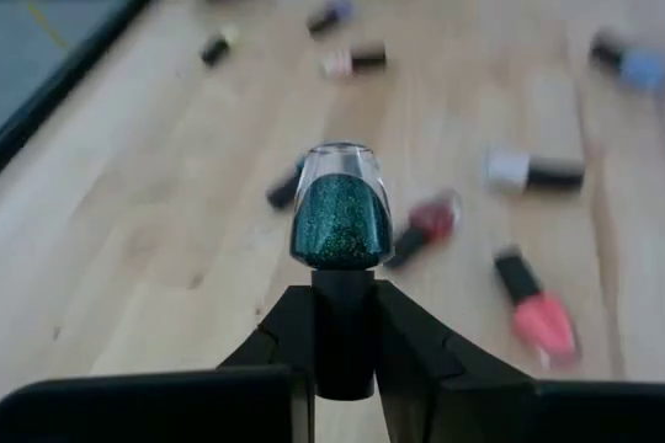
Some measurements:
Suppose something hits the green glitter bottle at 341,235 on the side opposite the black cap at 521,284. Does the green glitter bottle at 341,235 move right or left in the image?
A) right B) left
-> A)
Which side of the green glitter bottle at 341,235 would I tap, left or right as seen in the image, to move it farther from the black cap at 521,284?
A) left B) right
-> B)
If you slide a card upward over the picture from the bottom, which of the red nail polish bottle at 541,319 or the green glitter bottle at 341,235 disappears later?
A) the red nail polish bottle B) the green glitter bottle
-> B)
If the items were numbered upward starting from the bottom of the picture, which of the green glitter bottle at 341,235 or the red nail polish bottle at 541,319 gets the smaller number?
A) the red nail polish bottle B) the green glitter bottle
-> A)
